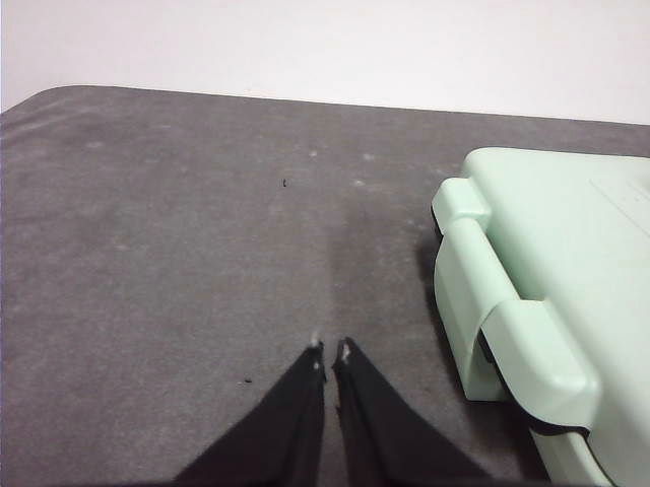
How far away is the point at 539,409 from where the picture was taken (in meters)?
0.176

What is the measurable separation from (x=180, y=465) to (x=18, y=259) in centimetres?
21.1

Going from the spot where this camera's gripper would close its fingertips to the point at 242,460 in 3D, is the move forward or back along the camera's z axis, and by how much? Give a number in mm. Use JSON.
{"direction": "back", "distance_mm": 52}

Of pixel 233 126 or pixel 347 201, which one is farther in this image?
pixel 233 126

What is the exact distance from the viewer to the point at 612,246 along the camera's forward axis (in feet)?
0.770

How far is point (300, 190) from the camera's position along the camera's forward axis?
0.449 metres

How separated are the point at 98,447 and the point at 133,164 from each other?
0.318 m

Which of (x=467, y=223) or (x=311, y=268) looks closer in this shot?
(x=467, y=223)

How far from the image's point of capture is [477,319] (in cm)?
22.3

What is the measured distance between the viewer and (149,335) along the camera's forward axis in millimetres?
276

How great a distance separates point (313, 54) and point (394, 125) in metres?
0.156

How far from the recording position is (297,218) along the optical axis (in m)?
0.403

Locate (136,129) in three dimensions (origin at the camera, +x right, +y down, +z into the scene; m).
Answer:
(-0.230, -0.135, 0.545)

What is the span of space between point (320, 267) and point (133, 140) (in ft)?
0.996

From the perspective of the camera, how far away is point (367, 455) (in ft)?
0.263

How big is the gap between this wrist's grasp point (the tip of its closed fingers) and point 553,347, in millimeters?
106

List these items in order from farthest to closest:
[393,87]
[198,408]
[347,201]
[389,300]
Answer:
1. [393,87]
2. [347,201]
3. [389,300]
4. [198,408]

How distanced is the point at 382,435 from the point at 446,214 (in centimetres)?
22.5

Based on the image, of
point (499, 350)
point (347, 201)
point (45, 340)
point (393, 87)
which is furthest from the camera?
point (393, 87)

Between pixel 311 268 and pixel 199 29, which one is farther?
pixel 199 29

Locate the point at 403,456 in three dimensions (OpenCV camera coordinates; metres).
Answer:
(0.011, 0.033, 0.071)

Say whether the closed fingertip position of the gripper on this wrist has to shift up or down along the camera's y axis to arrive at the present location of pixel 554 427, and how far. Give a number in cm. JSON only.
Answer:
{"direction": "down", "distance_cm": 4.0}

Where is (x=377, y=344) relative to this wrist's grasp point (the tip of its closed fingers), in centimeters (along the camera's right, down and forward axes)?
(2.7, 3.2, 16.1)

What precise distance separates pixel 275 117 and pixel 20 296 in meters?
0.406

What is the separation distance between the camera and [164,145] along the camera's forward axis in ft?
1.683

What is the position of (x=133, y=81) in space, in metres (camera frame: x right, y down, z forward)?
(-0.288, -0.235, 0.671)

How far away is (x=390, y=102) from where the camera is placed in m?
0.696
